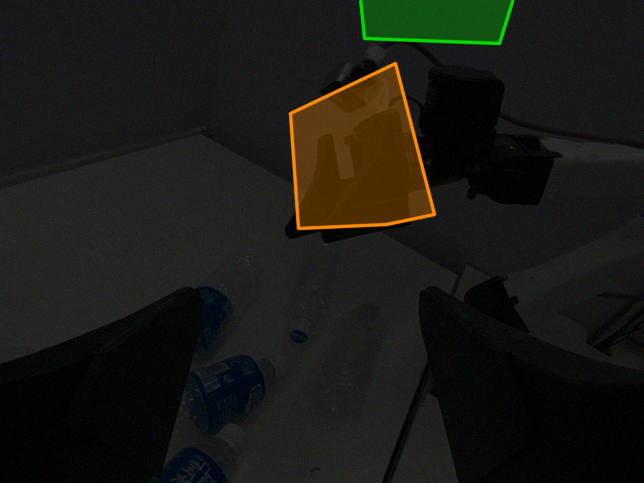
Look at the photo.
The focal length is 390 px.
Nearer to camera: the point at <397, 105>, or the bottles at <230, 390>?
Comparing the point at <397, 105> with the bottles at <230, 390>, the nearer to the camera is the bottles at <230, 390>.
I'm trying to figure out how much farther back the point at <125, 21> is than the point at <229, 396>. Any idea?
The difference in camera distance, the point at <125, 21> minus the point at <229, 396>, is 28 centimetres.
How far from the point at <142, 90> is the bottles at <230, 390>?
The Euclidean distance from the bottles at <230, 390> to the point at <142, 90> measures 66 centimetres.
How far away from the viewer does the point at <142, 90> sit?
The point at <142, 90> sits 79 centimetres from the camera.
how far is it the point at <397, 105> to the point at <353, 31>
The straight-line distance between the point at <397, 105> and the point at <353, 31> is 17 centimetres.
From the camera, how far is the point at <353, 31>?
From the lens, the point at <353, 31> is about 77 centimetres away.
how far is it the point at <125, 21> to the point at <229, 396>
Straight-line distance, the point at <125, 21> to the point at <229, 396>: 67 centimetres.
